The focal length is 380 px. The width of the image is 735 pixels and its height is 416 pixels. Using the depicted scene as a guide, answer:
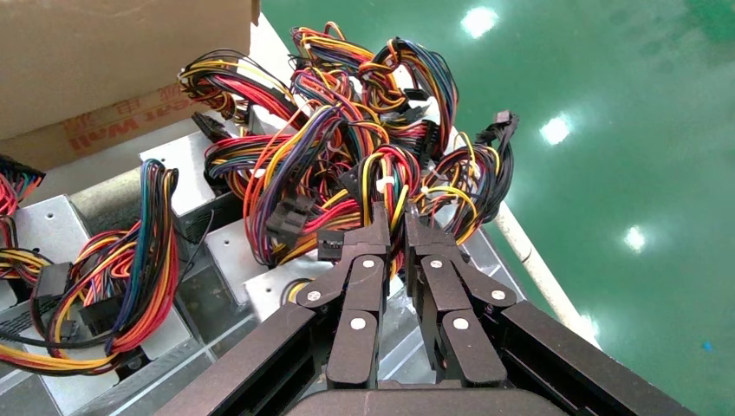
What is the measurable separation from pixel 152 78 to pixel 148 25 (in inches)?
2.56

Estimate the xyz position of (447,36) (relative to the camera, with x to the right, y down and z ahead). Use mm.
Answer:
(338, -766, 1644)

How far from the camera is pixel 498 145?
0.42 meters

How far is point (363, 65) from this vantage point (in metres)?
0.35

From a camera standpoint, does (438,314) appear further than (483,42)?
No

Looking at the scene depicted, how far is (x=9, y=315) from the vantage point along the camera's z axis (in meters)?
0.24

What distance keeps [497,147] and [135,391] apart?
40.6cm

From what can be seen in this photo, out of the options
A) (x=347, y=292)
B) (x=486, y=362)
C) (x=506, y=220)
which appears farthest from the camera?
(x=506, y=220)

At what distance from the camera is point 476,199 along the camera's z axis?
0.33m

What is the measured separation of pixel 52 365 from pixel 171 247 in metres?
0.08

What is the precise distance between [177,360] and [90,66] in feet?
0.89

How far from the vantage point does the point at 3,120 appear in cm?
32.7

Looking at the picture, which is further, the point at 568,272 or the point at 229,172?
the point at 568,272

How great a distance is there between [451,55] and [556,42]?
674 mm

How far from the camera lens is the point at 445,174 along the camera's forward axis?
360 millimetres

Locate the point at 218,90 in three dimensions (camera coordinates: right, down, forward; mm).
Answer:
(-148, -119, 368)

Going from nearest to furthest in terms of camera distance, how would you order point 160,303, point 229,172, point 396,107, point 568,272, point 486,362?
1. point 486,362
2. point 160,303
3. point 229,172
4. point 396,107
5. point 568,272

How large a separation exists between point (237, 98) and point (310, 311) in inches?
14.66

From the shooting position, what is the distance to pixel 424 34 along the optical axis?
1.59 meters

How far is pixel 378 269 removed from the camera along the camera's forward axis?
0.368ft

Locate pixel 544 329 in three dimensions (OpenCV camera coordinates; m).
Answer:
(0.041, 0.027, 0.087)

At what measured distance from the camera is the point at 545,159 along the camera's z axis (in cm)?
162.8

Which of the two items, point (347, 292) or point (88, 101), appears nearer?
point (347, 292)
